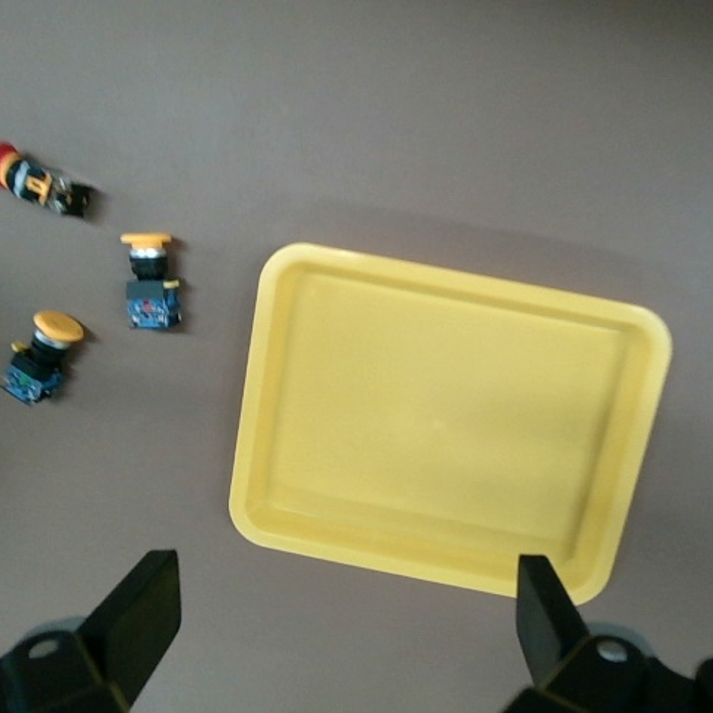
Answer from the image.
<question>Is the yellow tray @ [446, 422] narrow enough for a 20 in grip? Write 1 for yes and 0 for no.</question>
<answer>1</answer>
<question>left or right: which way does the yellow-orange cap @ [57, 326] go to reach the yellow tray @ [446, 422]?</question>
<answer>right</answer>
